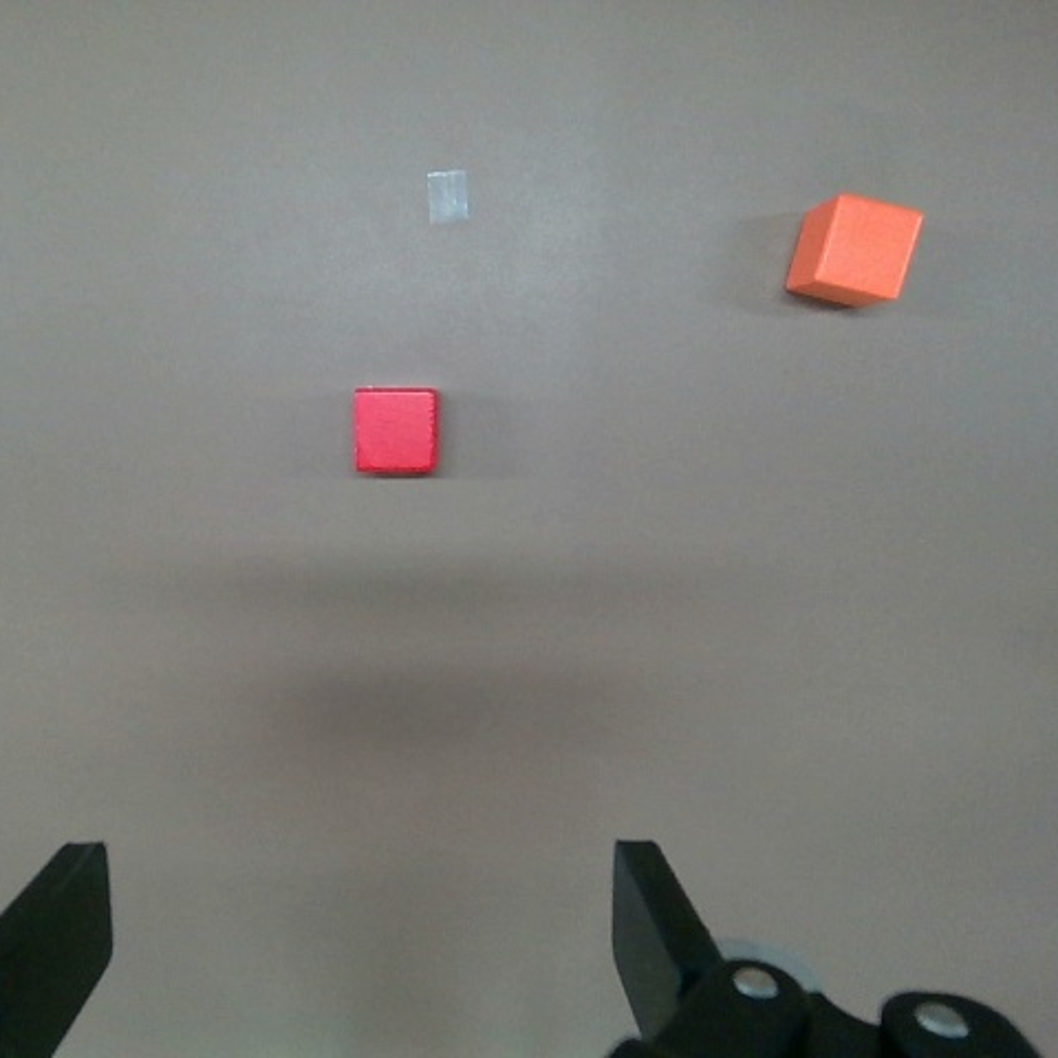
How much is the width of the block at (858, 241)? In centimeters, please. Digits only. 6.1
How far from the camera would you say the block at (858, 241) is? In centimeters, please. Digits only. 48.7
